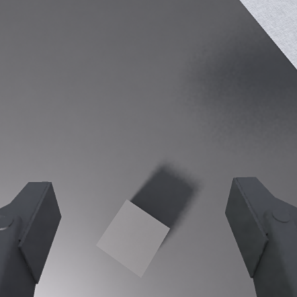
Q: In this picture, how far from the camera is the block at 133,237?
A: The depth is 0.165 meters.
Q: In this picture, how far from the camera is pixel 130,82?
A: The depth is 0.245 meters.
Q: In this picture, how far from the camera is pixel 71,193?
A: The depth is 0.208 meters.
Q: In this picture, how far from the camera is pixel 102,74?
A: The depth is 0.246 meters.
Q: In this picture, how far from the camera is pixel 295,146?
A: The depth is 0.236 meters.
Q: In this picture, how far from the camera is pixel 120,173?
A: The depth is 0.216 meters.
